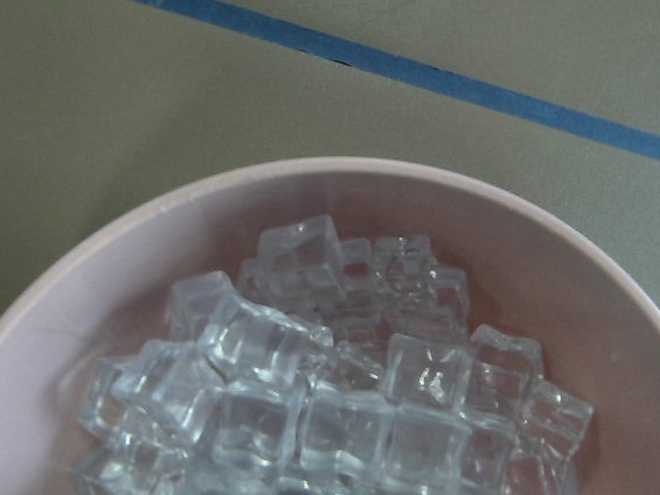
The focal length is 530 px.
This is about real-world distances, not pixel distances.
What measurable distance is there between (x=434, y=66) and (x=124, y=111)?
12.9 cm

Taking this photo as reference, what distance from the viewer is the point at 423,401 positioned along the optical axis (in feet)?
0.558

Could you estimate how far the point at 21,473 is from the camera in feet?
0.496

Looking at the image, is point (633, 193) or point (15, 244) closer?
point (15, 244)

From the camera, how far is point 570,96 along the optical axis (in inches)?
9.11

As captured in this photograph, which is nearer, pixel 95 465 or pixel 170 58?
pixel 95 465

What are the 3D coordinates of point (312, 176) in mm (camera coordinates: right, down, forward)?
(-4, -17, 126)

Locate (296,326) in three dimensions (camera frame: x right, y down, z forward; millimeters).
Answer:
(-11, 25, 169)

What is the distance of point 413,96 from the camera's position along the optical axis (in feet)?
0.736

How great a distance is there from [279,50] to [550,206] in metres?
0.133

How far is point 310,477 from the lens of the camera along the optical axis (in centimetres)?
16.0

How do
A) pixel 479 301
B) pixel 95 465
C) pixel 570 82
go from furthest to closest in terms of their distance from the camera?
pixel 570 82, pixel 479 301, pixel 95 465

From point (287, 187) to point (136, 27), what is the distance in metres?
0.128

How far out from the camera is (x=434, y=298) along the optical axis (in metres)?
0.180

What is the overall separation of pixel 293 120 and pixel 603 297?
0.134m

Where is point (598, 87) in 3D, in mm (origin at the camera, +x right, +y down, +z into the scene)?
(116, -70, 233)

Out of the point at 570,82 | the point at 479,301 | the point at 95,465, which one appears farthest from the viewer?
the point at 570,82

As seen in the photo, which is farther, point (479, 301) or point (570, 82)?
point (570, 82)

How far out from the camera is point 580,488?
17.8cm

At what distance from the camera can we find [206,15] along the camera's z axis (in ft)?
0.707

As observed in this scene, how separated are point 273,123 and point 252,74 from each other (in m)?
0.022

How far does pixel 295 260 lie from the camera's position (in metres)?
0.169

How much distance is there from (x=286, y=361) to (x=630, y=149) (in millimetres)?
178
